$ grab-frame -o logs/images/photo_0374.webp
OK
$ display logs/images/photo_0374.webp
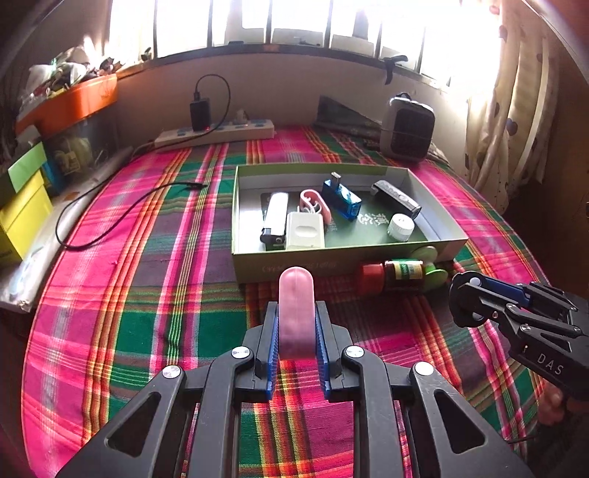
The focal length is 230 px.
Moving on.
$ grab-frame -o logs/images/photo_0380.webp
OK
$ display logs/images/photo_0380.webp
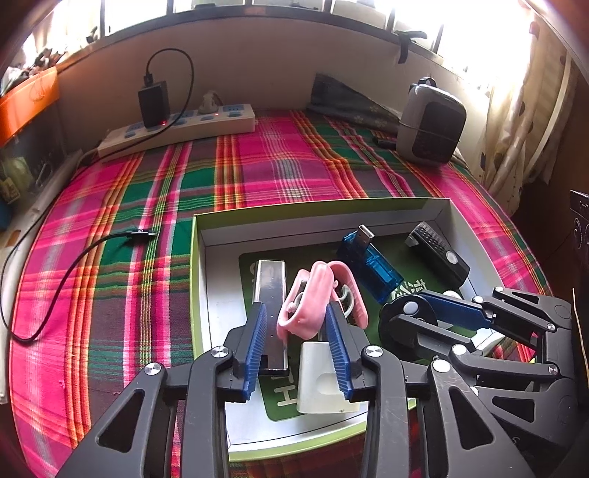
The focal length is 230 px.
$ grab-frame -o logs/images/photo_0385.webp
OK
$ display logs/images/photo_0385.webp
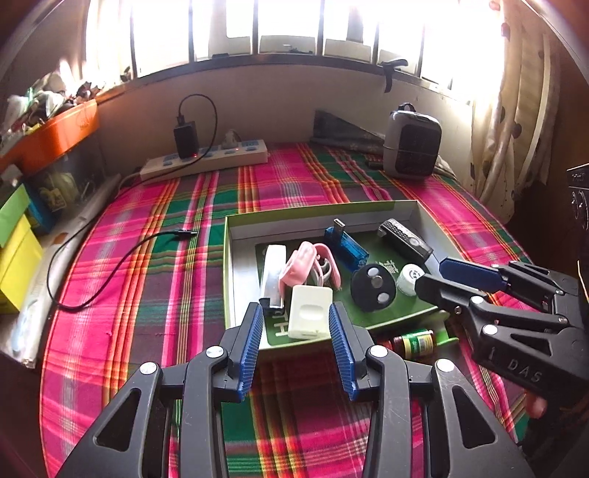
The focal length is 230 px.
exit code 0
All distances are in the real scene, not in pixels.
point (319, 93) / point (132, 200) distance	44.0 centimetres
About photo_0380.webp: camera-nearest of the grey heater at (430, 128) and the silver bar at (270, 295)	the silver bar
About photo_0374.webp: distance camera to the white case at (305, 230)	19.5 centimetres
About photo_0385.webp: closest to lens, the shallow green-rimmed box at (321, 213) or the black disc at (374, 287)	the black disc
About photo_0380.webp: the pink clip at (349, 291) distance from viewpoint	14.2 centimetres
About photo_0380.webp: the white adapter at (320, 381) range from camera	10.0 centimetres
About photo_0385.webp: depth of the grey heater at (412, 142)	32.9 centimetres
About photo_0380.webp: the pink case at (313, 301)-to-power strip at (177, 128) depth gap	13.2 centimetres
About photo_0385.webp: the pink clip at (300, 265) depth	19.4 centimetres
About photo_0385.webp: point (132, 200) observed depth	32.2 centimetres
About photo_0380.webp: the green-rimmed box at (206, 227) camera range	15.1 centimetres
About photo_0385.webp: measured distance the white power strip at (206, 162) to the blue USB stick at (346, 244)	30.3 centimetres
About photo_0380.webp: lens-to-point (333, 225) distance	18.2 centimetres
